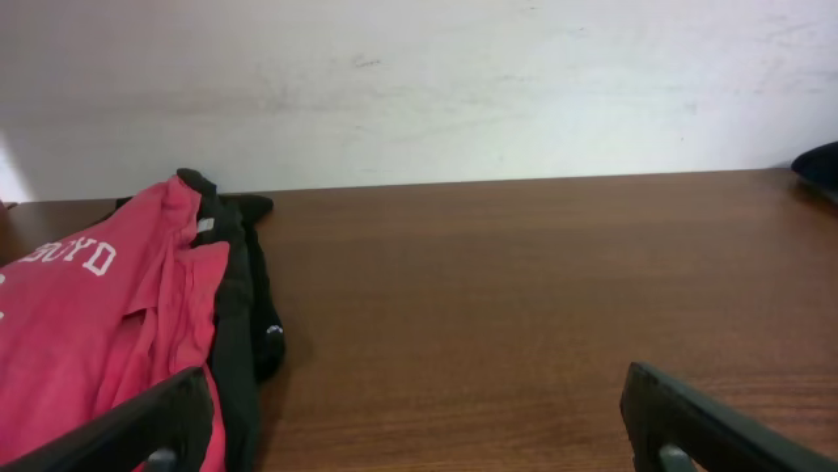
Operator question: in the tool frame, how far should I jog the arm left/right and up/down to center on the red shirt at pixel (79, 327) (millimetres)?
Move 255 millimetres left and 126 millimetres down.

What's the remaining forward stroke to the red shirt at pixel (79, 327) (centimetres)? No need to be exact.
18 centimetres along the approach axis.

